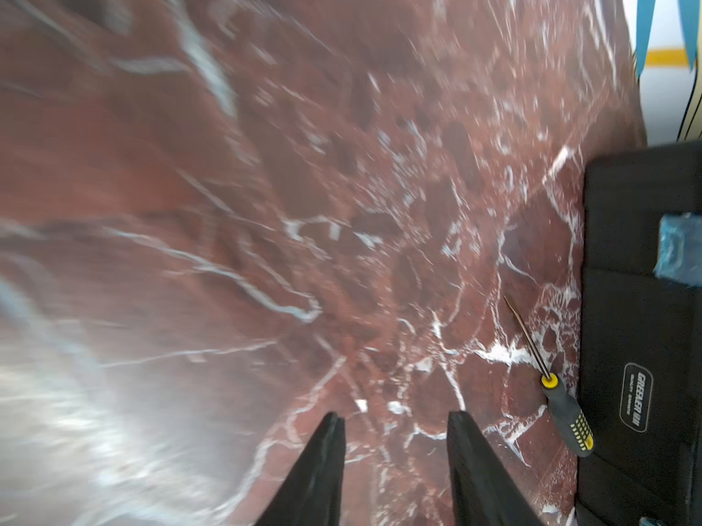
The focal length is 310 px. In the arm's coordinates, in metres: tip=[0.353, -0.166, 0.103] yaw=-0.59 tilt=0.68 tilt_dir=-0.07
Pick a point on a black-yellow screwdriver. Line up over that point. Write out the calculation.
Black-yellow screwdriver: pixel (566, 412)
Going straight down, the gripper lands at: (303, 329)
Offset right in the image ≈ 0.224 m
Offset up in the image ≈ -0.117 m
Image right, in the arm's axes = (cos(yaw), sin(yaw)) = (cos(-0.59), sin(-0.59)) = (0.831, -0.556)
Image up, in the arm's axes = (-sin(yaw), cos(yaw)) = (0.556, 0.831)
Move = offset right * image right + offset up * image up = 0.224 * (0.831, -0.556) + (-0.117) * (0.556, 0.831) = (0.121, -0.222) m
Target = tip + move = (0.353, -0.166) + (0.121, -0.222) = (0.474, -0.388) m
Length of the move = sqrt(0.121^2 + (-0.222)^2) = 0.253 m
Lined up already (within 0.02 m)? 0.253 >= 0.02, so no
